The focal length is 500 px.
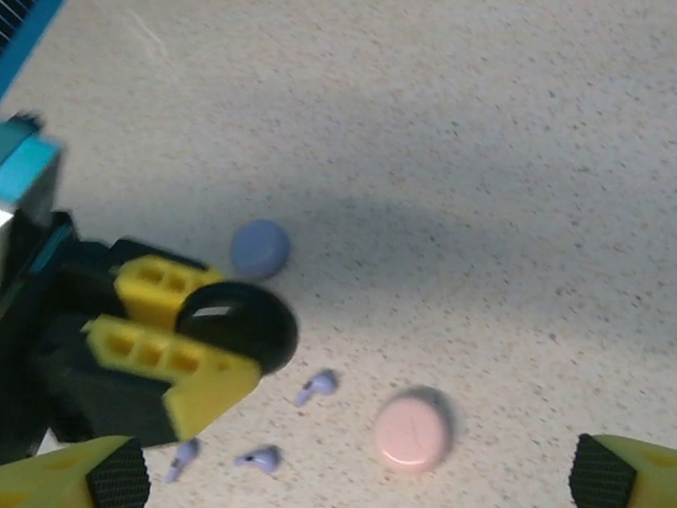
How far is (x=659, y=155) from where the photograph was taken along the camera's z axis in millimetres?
349

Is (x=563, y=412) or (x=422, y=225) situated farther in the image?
(x=422, y=225)

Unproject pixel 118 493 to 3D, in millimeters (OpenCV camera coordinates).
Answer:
(-38, 41, 85)

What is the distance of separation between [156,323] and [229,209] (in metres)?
0.263

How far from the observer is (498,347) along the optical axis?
12.99 inches

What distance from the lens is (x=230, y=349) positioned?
19.1cm

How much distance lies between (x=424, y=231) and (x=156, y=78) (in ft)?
1.247

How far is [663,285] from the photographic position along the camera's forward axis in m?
0.312

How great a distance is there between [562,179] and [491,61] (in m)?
0.133

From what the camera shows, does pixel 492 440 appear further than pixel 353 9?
No

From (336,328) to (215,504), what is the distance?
15.2 cm

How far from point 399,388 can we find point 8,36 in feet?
2.540

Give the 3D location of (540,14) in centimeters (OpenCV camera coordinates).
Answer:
(17.6, -20.8, 43.6)

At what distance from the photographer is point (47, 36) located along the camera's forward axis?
0.698 meters

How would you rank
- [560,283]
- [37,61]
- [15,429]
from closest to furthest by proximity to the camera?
[15,429] < [560,283] < [37,61]

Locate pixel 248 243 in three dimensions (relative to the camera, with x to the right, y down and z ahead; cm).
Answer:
(-7.4, -0.9, 41.3)

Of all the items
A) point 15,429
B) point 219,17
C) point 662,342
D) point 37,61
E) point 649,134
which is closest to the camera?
point 15,429

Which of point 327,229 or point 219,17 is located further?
point 219,17

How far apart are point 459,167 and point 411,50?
14.1cm

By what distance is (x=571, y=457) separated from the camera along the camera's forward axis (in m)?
0.289

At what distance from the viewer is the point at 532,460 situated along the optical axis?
295mm

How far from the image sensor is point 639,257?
0.324m

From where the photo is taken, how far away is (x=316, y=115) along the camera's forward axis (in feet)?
1.550
